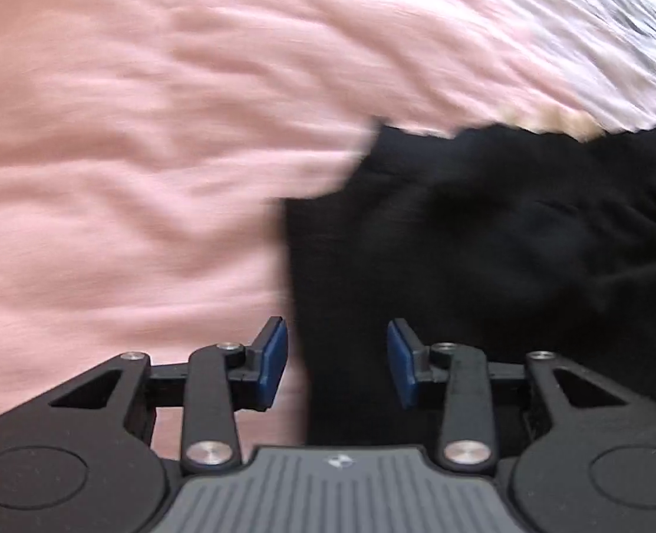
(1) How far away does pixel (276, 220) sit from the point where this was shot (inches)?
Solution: I'd say 9.7 inches.
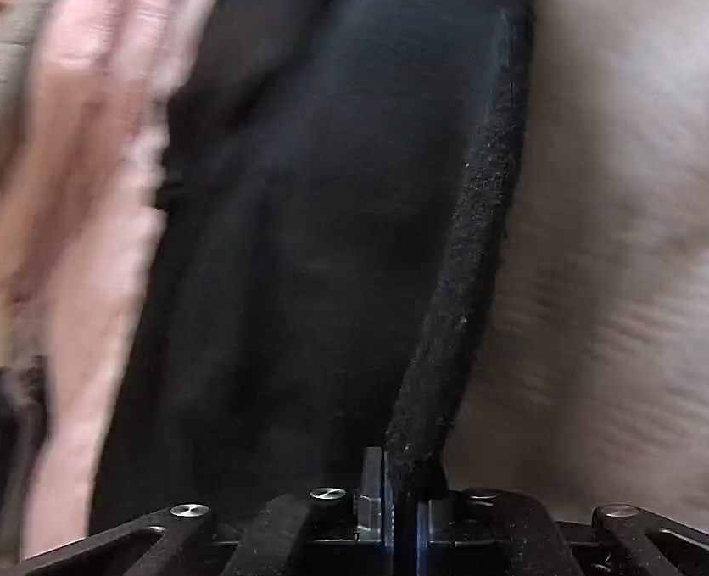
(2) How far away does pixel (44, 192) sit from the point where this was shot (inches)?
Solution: I'd say 37.6 inches.
